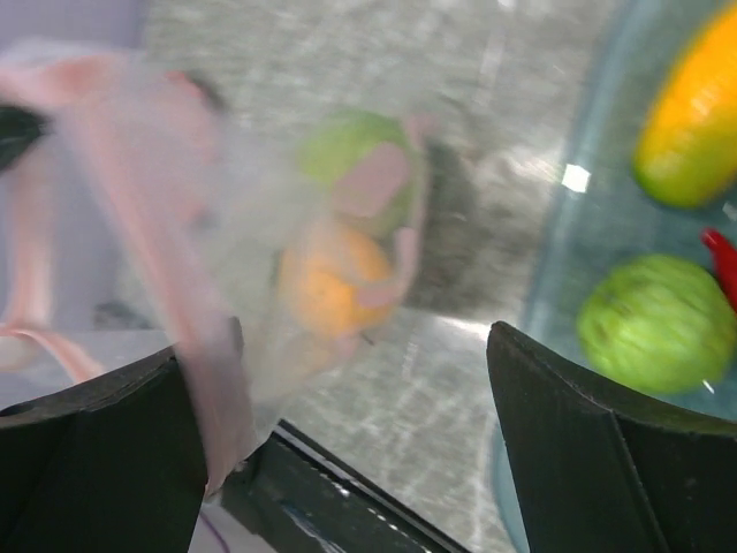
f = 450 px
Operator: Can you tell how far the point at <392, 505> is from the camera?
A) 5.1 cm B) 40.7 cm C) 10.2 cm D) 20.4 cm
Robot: B) 40.7 cm
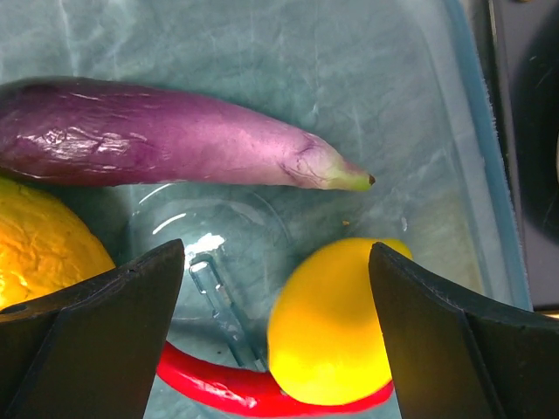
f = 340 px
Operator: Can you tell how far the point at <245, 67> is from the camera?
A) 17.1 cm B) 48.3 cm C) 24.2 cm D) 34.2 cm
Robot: A) 17.1 cm
